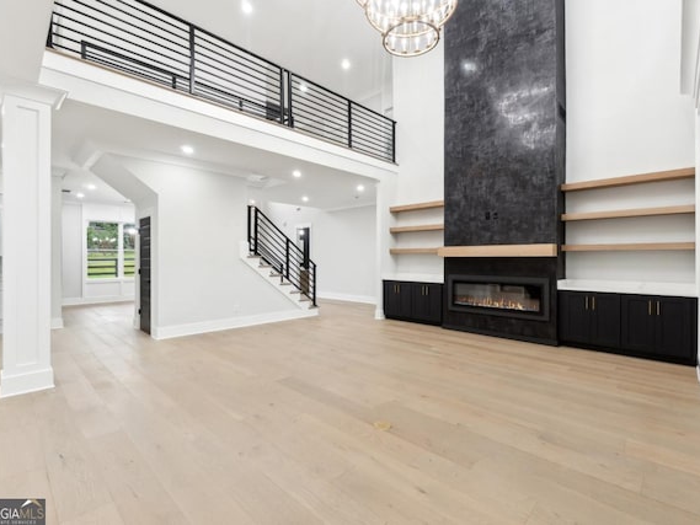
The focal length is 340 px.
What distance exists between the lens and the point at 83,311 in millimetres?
8707

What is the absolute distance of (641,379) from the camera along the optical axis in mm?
3365

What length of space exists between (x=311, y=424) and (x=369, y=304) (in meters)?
7.05

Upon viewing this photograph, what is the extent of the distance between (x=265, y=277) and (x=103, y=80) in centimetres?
395

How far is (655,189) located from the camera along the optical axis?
4.32m

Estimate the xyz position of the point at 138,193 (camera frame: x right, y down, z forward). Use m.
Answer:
(-3.59, -1.17, 5.97)

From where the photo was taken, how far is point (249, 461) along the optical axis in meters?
2.09

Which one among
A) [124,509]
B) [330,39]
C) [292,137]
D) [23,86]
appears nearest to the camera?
[124,509]

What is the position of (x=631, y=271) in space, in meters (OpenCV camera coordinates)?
(3.79, 0.12, 4.51)

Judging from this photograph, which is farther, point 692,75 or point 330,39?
point 330,39

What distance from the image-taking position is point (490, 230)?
5.33 m

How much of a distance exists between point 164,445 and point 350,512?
1375mm

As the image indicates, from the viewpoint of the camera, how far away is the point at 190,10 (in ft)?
21.1

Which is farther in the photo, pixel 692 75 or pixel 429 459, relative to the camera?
pixel 692 75

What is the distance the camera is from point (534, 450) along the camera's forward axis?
7.02 feet

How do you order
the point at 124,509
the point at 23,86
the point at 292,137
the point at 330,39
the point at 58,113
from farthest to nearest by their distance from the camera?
the point at 330,39
the point at 292,137
the point at 58,113
the point at 23,86
the point at 124,509

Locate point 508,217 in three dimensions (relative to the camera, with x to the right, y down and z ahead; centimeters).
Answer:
(240, -69, 512)

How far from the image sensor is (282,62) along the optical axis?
8.21 meters

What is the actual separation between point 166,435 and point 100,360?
2.60 metres

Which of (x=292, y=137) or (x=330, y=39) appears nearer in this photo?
(x=292, y=137)

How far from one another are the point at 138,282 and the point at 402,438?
19.7 ft

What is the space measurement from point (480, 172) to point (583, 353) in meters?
2.99

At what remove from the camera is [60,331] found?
6212mm
